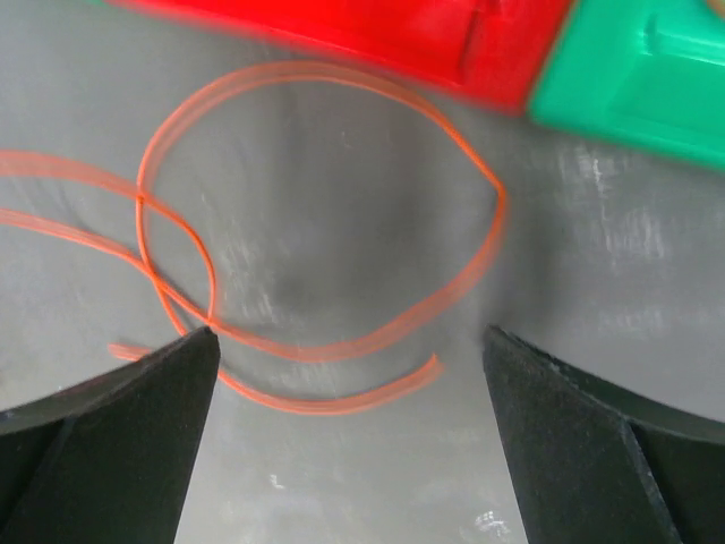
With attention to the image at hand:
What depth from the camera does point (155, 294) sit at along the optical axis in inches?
7.18

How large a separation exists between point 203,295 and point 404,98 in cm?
10.6

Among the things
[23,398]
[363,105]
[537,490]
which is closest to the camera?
[537,490]

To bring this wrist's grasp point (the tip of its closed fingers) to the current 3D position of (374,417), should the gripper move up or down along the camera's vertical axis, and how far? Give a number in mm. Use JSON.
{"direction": "down", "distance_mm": 35}

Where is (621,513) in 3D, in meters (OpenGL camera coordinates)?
(0.043, -0.039, -0.073)

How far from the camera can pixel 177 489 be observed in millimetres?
114

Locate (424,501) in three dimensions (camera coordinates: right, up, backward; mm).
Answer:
(25, -90, -176)

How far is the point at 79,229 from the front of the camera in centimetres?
18.3

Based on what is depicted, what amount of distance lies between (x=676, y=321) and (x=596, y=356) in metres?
0.026

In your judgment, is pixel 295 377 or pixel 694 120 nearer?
pixel 694 120

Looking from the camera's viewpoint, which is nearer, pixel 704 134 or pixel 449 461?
pixel 704 134

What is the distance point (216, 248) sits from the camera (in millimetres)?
170

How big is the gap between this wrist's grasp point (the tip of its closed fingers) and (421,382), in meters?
0.035

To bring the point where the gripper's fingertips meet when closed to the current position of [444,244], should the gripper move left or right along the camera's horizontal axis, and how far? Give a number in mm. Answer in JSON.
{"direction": "right", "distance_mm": 31}

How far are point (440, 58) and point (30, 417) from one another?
0.355ft

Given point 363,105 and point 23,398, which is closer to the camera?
point 363,105

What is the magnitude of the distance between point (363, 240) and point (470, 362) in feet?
0.187

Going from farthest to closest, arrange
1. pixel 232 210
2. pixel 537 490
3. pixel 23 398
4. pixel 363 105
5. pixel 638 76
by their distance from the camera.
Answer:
pixel 23 398
pixel 232 210
pixel 363 105
pixel 537 490
pixel 638 76

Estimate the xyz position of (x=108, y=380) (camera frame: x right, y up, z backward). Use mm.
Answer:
(-55, -23, -95)

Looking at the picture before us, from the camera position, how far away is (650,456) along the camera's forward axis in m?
0.065

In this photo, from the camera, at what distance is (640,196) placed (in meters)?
0.129

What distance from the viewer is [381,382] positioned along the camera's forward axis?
167mm

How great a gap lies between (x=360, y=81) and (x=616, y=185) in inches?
3.31

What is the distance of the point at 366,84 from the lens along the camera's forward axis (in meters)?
0.140

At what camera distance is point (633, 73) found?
84mm

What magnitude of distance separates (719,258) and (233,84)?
0.162 m

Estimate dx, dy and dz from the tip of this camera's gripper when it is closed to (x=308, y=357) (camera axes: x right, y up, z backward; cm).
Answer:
(-1.7, -1.1, -2.3)
